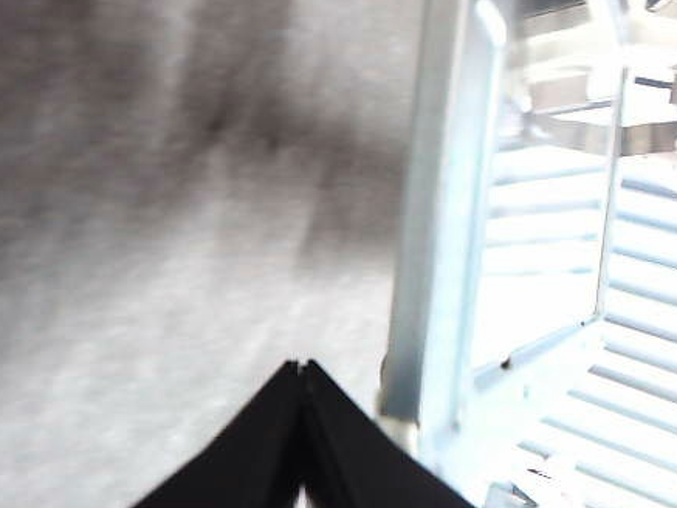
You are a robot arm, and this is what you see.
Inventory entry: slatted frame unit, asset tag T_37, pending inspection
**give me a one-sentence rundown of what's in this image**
A blurry, overexposed view of a mottled grey surface on the left and a pale metal-looking frame with white slats on the right, with a dark pointed gripper shape at the bottom.

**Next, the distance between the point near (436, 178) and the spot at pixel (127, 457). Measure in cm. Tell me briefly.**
Estimated: 10 centimetres.

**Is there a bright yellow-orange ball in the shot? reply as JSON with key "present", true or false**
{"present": false}

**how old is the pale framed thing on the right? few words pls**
Can't tell from a photo.

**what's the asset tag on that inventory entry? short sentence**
The asset tag is T_37.

